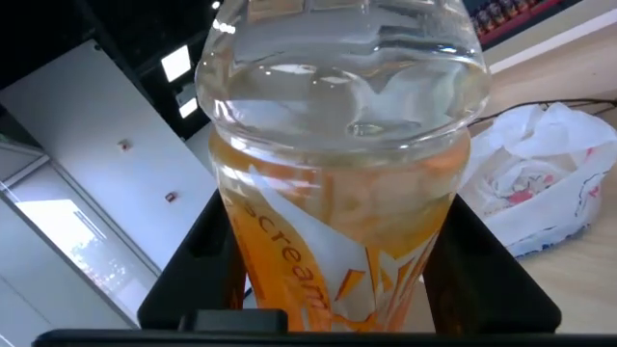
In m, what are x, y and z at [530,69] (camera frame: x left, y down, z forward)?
(-0.450, -0.209, 0.641)

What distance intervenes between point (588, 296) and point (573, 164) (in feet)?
0.600

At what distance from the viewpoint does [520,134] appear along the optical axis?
463mm

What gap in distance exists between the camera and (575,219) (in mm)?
368

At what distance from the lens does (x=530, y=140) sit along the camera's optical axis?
1.474 feet

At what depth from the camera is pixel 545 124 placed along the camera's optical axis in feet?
1.414

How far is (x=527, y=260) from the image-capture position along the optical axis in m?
0.400

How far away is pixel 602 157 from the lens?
0.358 m

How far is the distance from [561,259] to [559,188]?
0.276 feet

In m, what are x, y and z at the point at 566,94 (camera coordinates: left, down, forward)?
(-0.512, -0.155, 0.628)

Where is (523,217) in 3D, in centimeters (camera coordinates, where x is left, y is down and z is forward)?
(-26.2, 5.5, 38.6)

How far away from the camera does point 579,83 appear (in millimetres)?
593

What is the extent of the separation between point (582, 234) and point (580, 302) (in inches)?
3.73

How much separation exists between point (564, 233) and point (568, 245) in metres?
0.021

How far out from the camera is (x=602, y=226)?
36.8 cm

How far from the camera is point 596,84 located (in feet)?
1.882

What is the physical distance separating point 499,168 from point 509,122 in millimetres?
117
